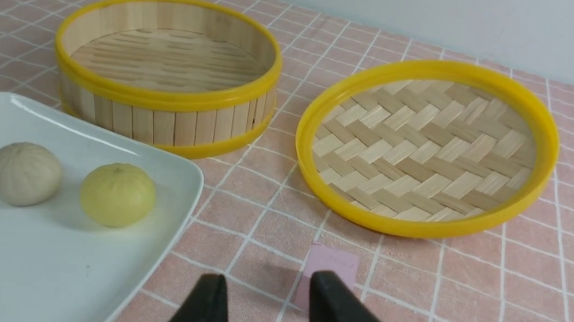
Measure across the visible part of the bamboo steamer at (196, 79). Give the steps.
Physical span ≈ 22.3 cm
Edge pixels: (57, 33), (275, 105)
Apparent span = sqrt((275 - 57)^2 + (105 - 33)^2) = 230 px
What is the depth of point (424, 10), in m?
0.73
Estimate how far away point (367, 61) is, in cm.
66.8
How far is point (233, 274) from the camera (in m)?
0.37
